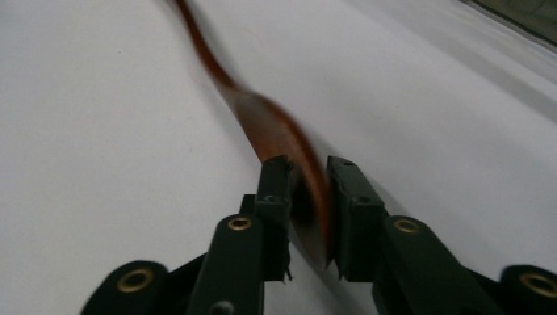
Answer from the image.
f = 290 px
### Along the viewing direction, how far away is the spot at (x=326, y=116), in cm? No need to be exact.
12 centimetres.

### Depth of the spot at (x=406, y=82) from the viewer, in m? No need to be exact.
0.12 metres.

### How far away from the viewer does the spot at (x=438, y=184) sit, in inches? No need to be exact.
4 inches.

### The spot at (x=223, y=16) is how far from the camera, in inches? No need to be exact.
6 inches.

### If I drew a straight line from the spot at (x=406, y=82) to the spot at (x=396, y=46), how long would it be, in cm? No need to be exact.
2 centimetres.

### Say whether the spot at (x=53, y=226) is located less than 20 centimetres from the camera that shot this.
Yes.

